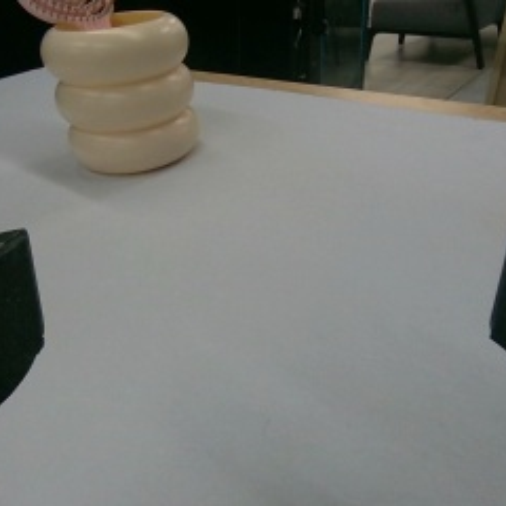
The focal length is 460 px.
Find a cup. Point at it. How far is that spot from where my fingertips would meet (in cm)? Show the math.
Where the fingertips would meet: pixel (269, 279), depth ≈ 11.2 cm
Cup: pixel (119, 93), depth ≈ 30.9 cm
Forward = object depth - fingertip depth = 30.9 - 11.2 = 19.7 cm
Right of the fingertips ≈ -8.6 cm
Down from the fingertips ≈ -11.4 cm
Total distance = sqrt(forward^2 + right^2 + down^2) = sqrt(19.7^2 + (-8.6)^2 + (-11.4)^2) = 24.3 cm
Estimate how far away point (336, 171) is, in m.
0.320
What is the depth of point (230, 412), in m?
0.165
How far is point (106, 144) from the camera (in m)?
0.326
